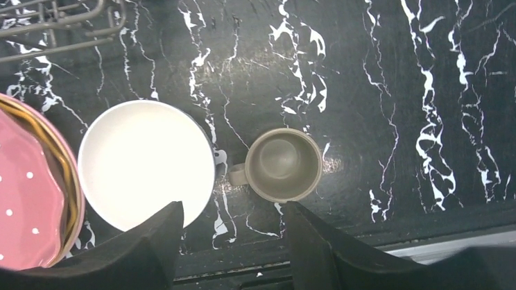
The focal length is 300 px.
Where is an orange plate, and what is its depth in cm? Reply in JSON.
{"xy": [61, 159], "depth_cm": 27.7}
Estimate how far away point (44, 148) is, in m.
0.26
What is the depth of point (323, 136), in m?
0.31
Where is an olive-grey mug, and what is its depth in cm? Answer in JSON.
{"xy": [283, 164], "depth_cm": 30.8}
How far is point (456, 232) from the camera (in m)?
0.32
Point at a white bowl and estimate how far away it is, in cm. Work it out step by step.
Location: (145, 163)
Opposite edges: (78, 168), (214, 160)
Span in pixels = √((214 − 78)² + (168 − 160)²) = 136 px
Actual span ≈ 11.6 cm
Distance from the camera = focal length × actual span ÷ span in pixels = 300 × 11.6 ÷ 136 = 25.6 cm
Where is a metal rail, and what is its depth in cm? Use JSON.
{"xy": [437, 250], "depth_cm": 33.0}
